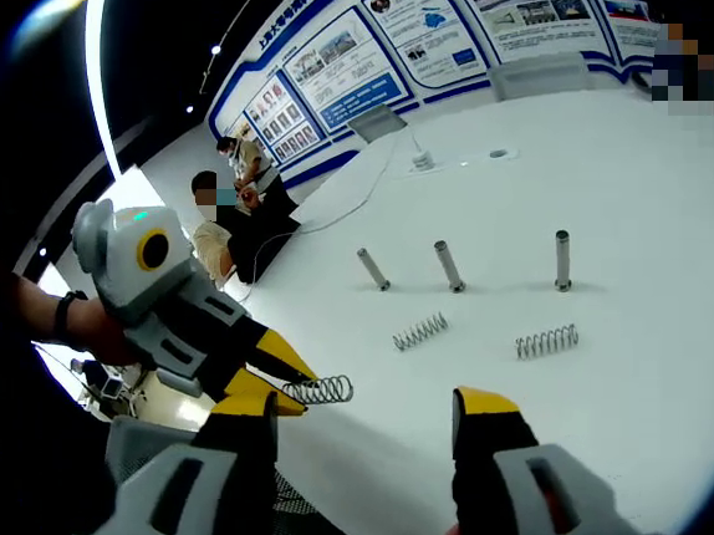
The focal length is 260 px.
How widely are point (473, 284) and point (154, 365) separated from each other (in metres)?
0.282

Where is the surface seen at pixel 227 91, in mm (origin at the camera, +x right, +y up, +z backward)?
(-1965, 2624, -2909)

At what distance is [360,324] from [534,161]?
15.38 inches

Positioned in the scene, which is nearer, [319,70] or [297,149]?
[319,70]

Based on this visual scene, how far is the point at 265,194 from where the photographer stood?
223.3 centimetres

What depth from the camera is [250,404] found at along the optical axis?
8.2cm

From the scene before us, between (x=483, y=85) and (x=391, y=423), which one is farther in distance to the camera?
(x=483, y=85)

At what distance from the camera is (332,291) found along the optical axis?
380mm

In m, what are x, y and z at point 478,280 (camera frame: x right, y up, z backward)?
(0.123, -0.013, -0.247)

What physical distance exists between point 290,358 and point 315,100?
118.85 inches

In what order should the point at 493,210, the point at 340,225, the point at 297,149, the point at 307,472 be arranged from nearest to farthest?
1. the point at 307,472
2. the point at 493,210
3. the point at 340,225
4. the point at 297,149

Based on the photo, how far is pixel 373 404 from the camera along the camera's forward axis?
20.7cm

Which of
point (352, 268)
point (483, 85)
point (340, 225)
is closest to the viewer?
point (352, 268)

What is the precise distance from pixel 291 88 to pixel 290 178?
1486 mm

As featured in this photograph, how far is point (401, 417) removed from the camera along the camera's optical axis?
0.605ft

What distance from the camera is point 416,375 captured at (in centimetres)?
20.8

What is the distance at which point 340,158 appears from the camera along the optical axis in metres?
2.969

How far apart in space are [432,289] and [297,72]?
9.890 feet

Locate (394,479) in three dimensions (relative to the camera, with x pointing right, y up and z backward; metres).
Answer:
(0.026, -0.155, -0.144)

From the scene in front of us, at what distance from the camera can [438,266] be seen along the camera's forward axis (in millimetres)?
296

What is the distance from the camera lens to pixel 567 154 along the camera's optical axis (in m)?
0.305

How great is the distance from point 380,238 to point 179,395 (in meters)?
2.754

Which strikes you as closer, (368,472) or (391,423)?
(368,472)
